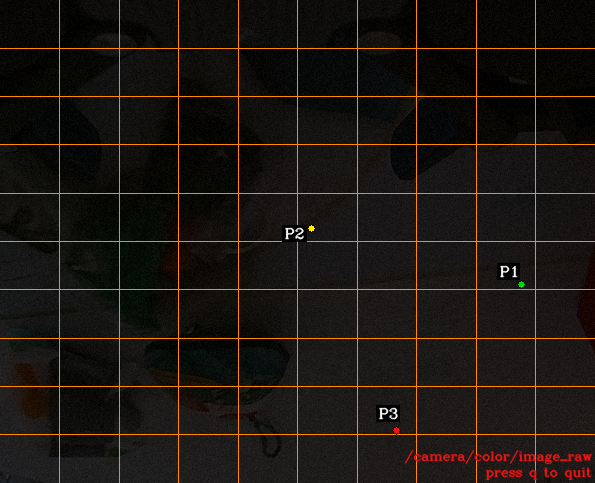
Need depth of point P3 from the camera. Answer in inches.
12.1
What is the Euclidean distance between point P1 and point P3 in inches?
5.9
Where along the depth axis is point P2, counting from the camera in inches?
8.0
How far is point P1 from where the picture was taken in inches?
8.7
